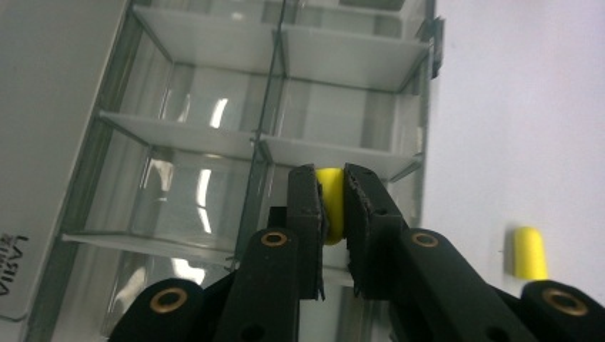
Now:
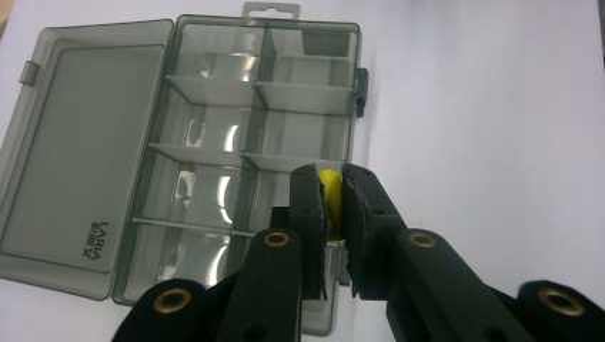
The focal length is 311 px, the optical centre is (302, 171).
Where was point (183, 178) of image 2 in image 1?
[155, 171]
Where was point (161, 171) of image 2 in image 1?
[122, 159]
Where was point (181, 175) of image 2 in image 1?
[153, 167]
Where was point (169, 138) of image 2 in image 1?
[136, 111]
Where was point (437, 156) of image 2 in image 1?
[522, 156]
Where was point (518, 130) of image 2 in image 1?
out of view
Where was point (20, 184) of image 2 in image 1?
out of view
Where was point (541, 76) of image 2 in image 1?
out of view
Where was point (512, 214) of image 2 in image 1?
out of view
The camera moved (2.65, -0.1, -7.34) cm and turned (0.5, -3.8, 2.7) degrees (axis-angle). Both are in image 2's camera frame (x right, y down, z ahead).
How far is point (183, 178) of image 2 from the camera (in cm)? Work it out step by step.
Same point in image 1: (155, 171)
Lens distortion: small
With the camera's turn undone = (155, 171) rotated by (-0.5, 3.8, -2.7) degrees = (180, 180)
Shift in x = 180 - 183 = -3 px, too small to triangulate
Estimated depth: about 23.5 cm
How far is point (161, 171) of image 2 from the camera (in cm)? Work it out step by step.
Same point in image 1: (122, 159)
Lens distortion: small
With the camera's turn undone = (122, 159) rotated by (-0.5, 3.8, -2.7) degrees = (148, 170)
Shift in x = 148 - 161 = -13 px
Pixels from centre = 148 - 302 = -154 px
Depth = (focal length * move right - pixels from centre * move ahead) / shift = (311 * 2.65 - (-154) * (-7.34)) / (-13) = (824.15 - 1130.36) / (-13) = -306.21 / (-13) = 23.6 cm
